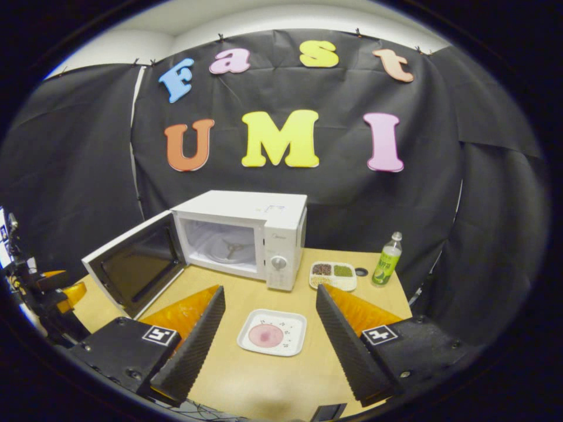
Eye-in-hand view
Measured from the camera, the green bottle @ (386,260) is 48.6 centimeters away.
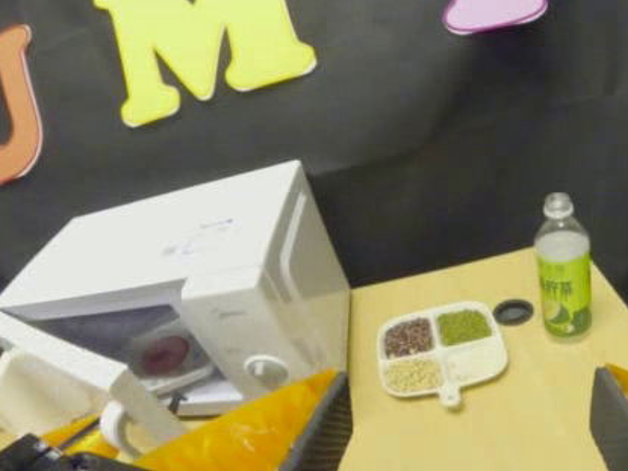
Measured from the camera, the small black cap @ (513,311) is 60.4 centimeters away.
